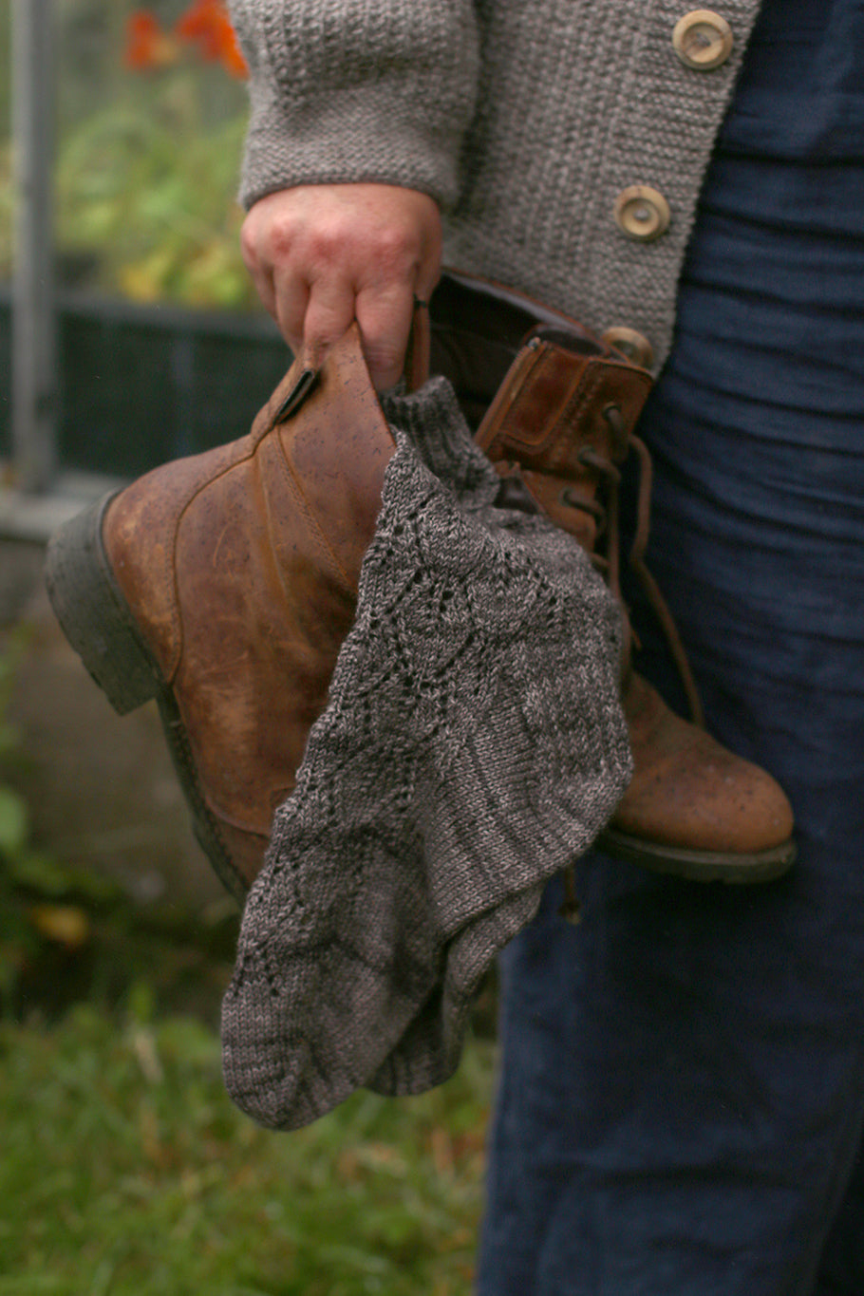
Estimate the distance that separates the brown leather boot @ column 576, row 487 and the leather pull loop @ column 419, row 347. In centimeters, please. Digits only. 10.2
Along the viewing direction, how far away is the brown leather boot @ column 576, row 487? In centimeters, please. Digits only. 77.6
Where along the depth axis is the leather pull loop @ column 419, row 347, counting from the camera? In centimeters, please. Digits only. 72.5
What is the Euclidean distance between the boot sole @ column 123, row 659 and the grey knitted sock @ column 423, row 784? In centimeters, please. Digits only. 16.0
